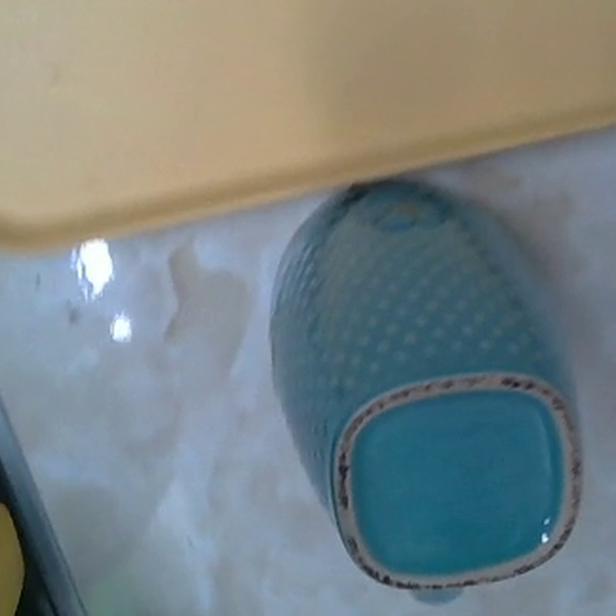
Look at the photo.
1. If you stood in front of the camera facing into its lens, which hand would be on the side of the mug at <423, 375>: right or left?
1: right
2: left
2
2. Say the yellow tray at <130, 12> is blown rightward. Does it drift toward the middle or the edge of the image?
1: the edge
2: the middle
2
